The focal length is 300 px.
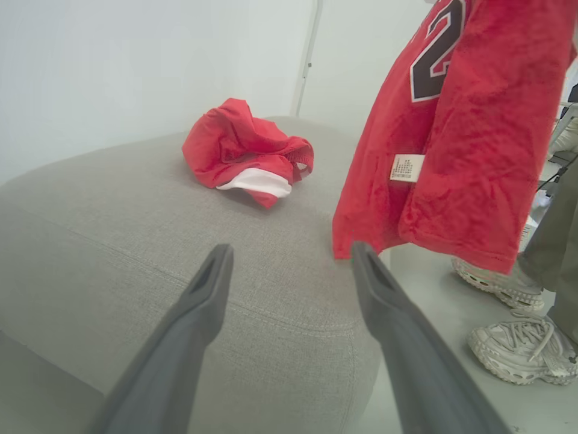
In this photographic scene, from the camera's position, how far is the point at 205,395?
0.30m

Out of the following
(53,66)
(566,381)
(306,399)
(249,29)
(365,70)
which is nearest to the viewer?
(306,399)

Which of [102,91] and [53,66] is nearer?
[53,66]

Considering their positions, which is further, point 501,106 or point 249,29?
point 249,29

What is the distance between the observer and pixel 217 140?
40.5 cm

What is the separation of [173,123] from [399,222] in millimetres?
775

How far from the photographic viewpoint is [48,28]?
495 mm

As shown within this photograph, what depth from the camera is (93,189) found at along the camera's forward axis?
38.5cm

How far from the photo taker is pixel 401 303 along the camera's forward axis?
7.5cm

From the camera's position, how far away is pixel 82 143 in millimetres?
636

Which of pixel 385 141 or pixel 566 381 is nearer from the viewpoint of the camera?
pixel 385 141

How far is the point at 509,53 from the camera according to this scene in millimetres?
207

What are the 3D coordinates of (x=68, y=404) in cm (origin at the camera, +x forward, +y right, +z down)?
(46.2, -36.3, 30.8)

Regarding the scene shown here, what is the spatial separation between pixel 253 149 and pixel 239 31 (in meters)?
0.79

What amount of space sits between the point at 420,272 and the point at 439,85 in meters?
0.89

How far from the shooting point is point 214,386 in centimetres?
29.3

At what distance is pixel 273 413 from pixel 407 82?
0.34m

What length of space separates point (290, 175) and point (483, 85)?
248mm

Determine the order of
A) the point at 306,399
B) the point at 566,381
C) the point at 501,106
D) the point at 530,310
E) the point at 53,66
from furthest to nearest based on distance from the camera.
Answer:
the point at 530,310, the point at 566,381, the point at 53,66, the point at 306,399, the point at 501,106

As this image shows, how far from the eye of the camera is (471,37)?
0.22 metres

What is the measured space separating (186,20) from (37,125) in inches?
17.98

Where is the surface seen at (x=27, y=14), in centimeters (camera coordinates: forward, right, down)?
(46.0, -41.4, -32.2)

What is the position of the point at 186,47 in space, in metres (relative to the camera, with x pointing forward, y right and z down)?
(0.804, -0.273, -0.453)
